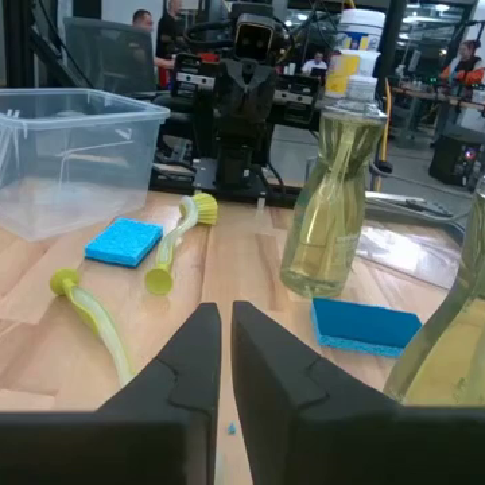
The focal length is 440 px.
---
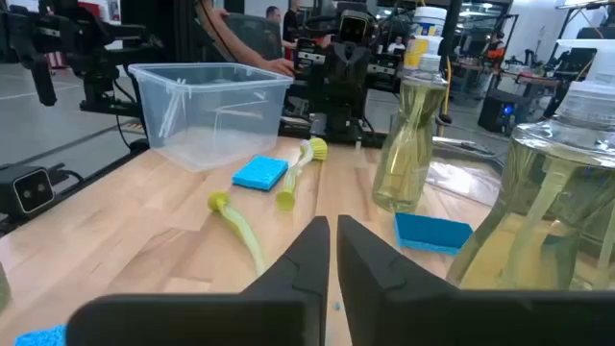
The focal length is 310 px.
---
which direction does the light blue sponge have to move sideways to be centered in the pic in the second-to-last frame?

right

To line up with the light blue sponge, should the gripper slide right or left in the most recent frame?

right

